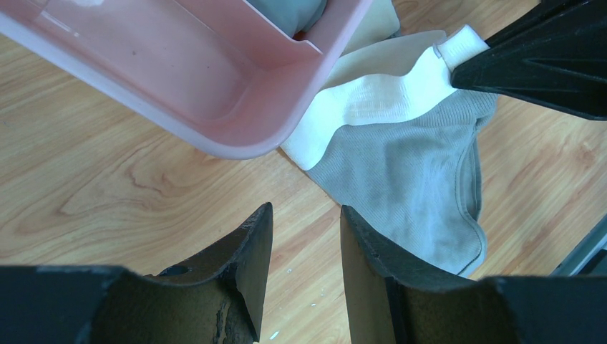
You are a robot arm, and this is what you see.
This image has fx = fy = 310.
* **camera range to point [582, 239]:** 42.1 centimetres
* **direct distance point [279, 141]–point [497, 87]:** 13.2 centimetres
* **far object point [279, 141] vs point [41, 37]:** Point [279, 141]
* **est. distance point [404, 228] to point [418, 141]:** 7.4 centimetres
